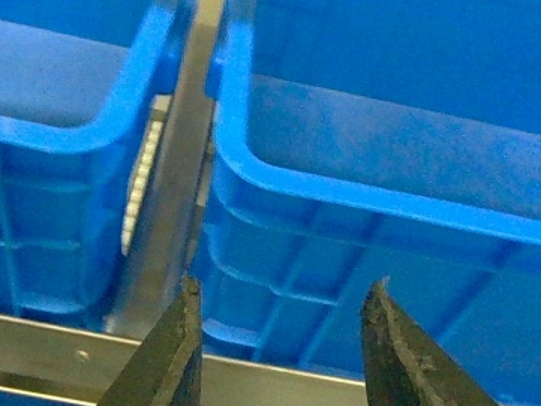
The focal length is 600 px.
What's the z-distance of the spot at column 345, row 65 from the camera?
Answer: About 22.1 inches.
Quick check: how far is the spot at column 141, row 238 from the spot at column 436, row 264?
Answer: ~7.6 inches
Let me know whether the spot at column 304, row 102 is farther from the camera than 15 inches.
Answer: Yes.
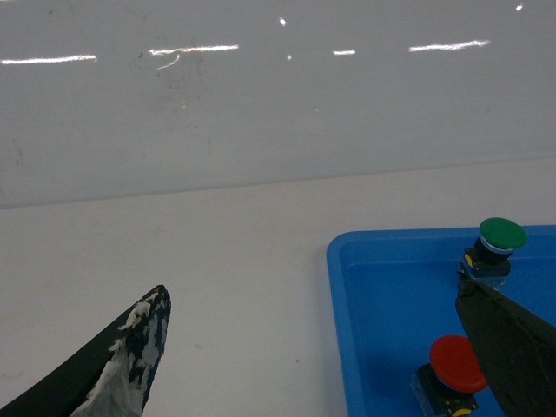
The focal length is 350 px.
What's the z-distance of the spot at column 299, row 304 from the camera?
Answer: About 14.0 inches.
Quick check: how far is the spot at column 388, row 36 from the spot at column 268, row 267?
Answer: ~13.4 inches
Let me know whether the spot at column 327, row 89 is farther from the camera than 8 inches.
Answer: Yes.
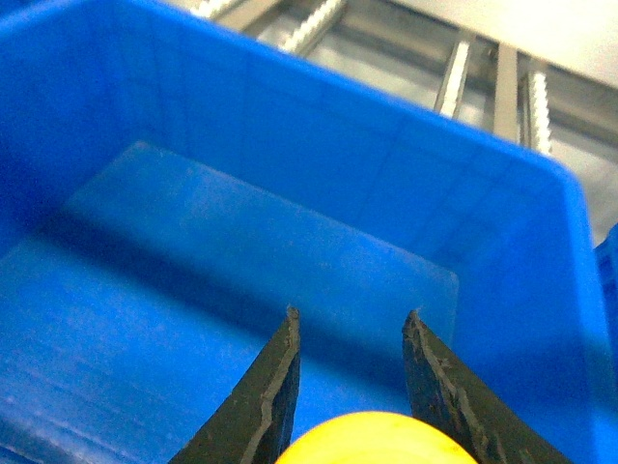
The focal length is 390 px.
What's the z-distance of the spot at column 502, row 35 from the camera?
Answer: About 30.8 inches.
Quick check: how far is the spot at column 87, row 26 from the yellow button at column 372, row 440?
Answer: ~14.8 inches
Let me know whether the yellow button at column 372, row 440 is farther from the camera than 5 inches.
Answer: No.
